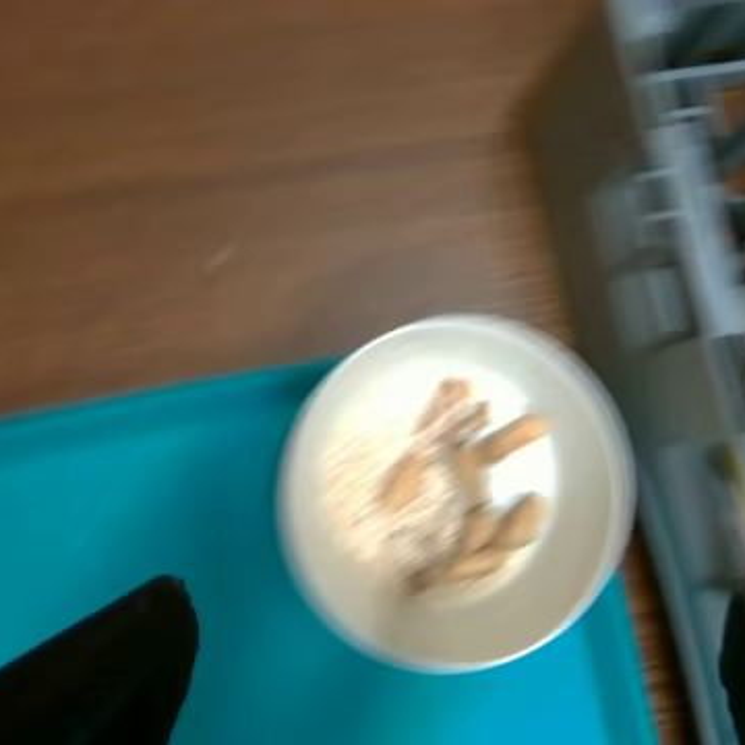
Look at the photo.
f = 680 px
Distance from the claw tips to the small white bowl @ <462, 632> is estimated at 6 inches.
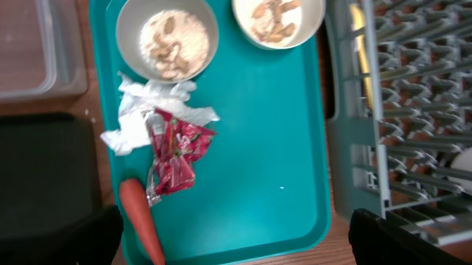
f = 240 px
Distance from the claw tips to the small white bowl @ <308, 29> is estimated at 12 inches.
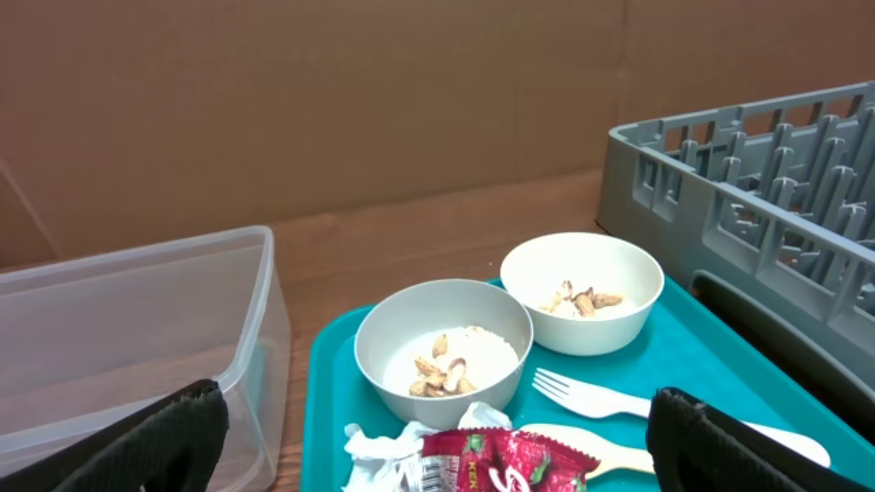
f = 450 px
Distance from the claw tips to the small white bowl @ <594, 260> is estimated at 13 inches.
